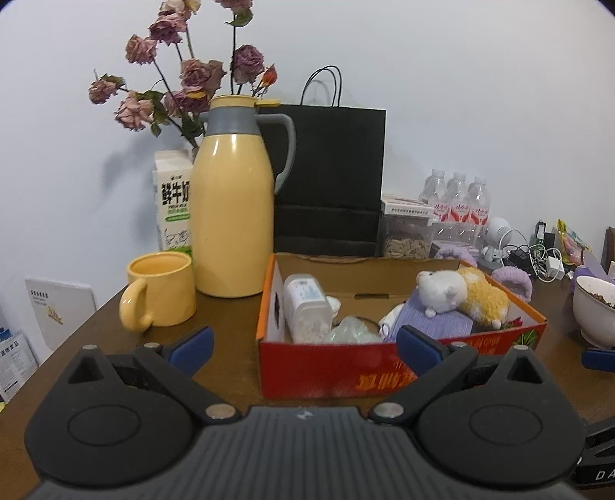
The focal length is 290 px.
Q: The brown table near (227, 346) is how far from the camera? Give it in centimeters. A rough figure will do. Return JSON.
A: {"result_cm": 33}
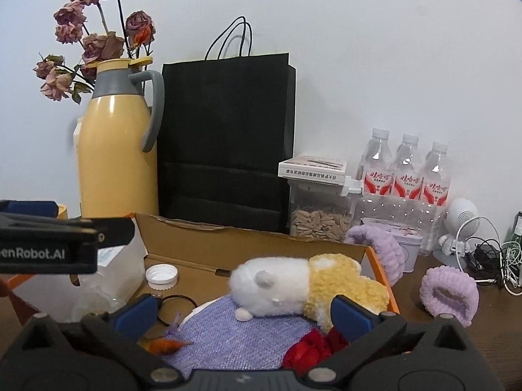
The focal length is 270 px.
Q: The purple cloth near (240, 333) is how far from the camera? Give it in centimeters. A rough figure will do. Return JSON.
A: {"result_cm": 21}
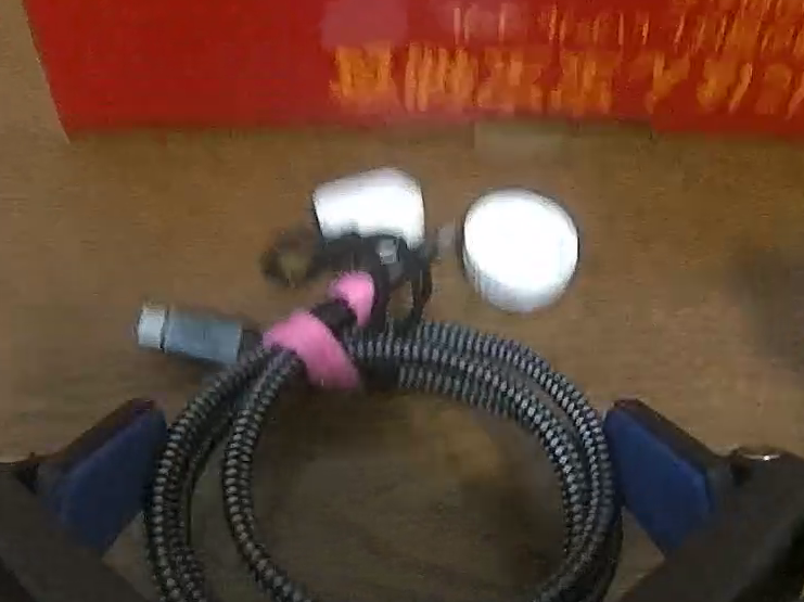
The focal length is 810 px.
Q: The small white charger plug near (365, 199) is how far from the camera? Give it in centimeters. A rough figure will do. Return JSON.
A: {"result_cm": 22}
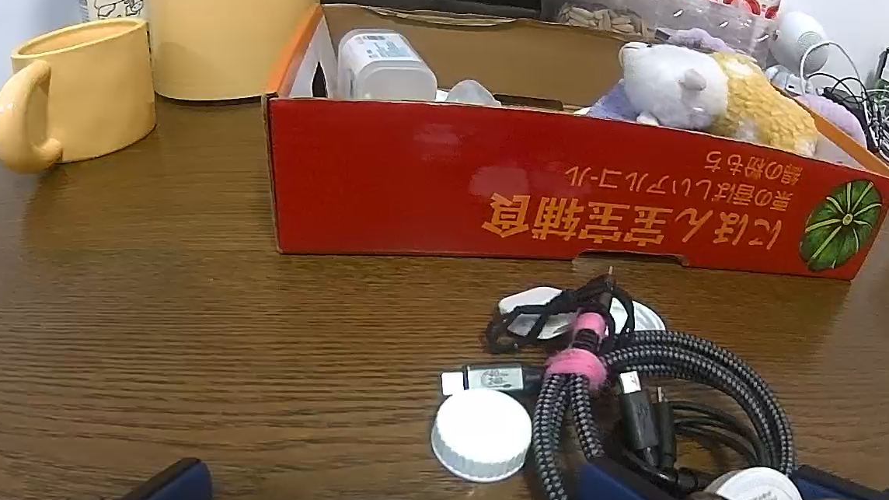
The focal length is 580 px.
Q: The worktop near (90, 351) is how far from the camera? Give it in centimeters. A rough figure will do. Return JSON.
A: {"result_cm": 20}
